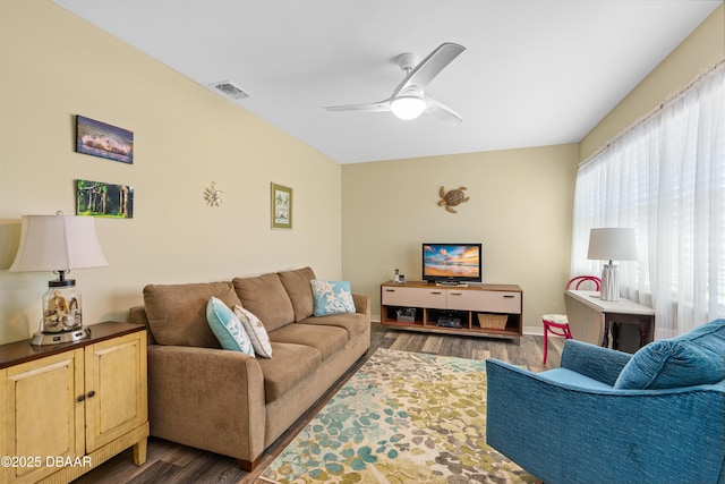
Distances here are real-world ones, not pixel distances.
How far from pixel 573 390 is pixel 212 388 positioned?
71.2 inches

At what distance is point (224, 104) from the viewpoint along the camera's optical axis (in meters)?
2.91

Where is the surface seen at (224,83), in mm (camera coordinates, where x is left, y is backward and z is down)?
(1151, -2604, -1326)

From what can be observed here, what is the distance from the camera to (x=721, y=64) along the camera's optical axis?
169cm

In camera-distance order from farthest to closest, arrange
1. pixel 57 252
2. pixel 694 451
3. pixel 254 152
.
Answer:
pixel 254 152, pixel 57 252, pixel 694 451

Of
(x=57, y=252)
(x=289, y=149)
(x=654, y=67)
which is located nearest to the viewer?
(x=57, y=252)

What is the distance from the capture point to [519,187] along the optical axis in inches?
176

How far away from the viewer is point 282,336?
2680 mm

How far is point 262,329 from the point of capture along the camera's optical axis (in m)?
2.20

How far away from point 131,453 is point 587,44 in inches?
154

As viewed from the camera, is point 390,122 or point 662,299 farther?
point 390,122

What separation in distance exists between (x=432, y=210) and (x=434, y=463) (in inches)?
143

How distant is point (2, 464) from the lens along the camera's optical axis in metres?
1.24

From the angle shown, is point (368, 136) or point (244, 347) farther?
point (368, 136)

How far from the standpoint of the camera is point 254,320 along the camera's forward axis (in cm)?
221

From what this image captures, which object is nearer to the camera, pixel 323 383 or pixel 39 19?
pixel 39 19

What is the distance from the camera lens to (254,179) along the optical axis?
3307 millimetres

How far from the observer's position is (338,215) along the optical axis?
5.31 meters

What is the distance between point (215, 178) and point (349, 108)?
4.53 ft

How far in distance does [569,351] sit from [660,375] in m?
0.91

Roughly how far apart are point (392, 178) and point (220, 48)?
332 centimetres

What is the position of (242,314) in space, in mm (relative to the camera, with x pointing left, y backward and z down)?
(849, -2211, 515)

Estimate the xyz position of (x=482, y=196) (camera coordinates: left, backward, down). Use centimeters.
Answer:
(-178, -465, -68)
